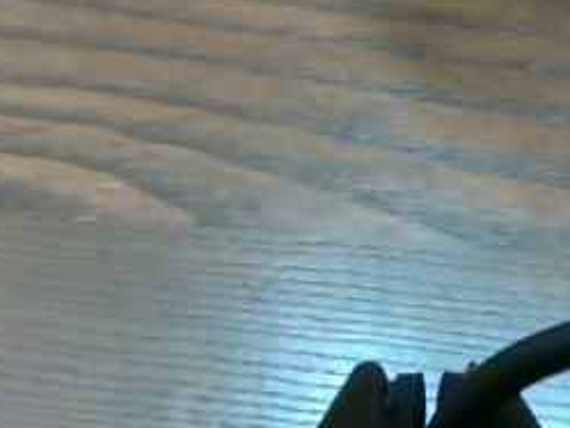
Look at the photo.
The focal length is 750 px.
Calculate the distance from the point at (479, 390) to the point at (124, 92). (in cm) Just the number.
16.1
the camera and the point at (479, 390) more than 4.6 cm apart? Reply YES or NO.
YES
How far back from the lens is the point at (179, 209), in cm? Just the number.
22.1
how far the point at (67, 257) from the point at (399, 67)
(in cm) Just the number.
11.1
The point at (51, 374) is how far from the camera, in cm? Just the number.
24.0
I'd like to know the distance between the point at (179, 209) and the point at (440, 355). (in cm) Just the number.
8.5
